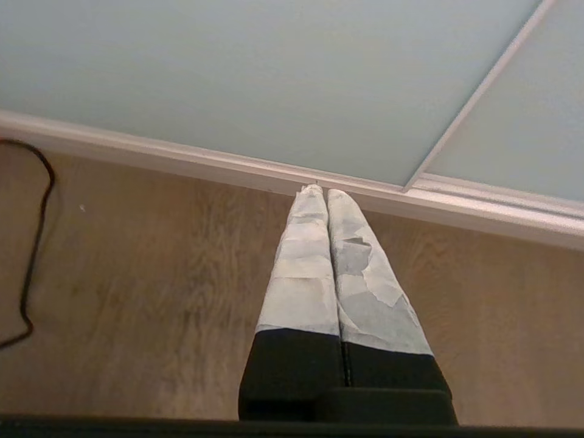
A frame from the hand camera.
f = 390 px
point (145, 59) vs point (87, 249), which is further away Point (87, 249)
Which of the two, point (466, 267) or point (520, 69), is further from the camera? Point (466, 267)
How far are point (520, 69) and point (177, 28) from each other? 44.8 centimeters
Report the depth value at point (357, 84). 56.0 centimeters
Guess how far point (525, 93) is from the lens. 53.6 centimeters
